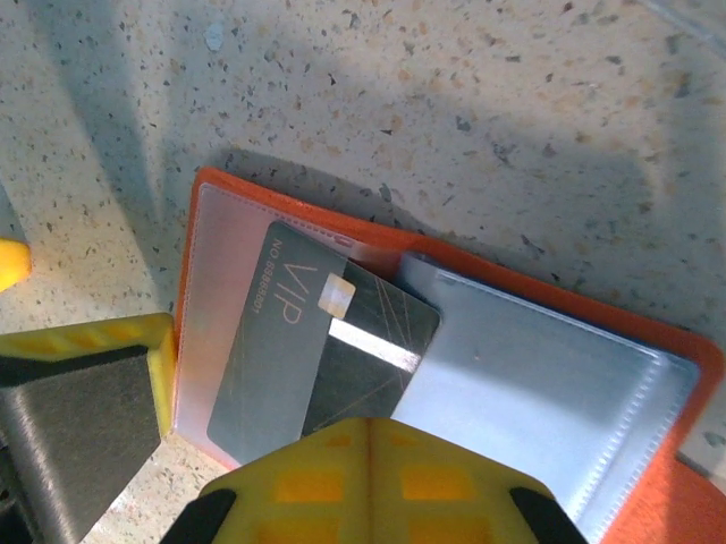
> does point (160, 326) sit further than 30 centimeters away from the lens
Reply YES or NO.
NO
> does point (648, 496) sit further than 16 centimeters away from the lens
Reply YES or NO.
NO
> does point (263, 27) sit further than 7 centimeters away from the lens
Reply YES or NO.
YES
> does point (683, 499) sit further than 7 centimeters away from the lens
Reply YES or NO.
YES
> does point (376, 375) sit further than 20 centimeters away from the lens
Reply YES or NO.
NO
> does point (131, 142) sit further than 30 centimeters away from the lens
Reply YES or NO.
NO
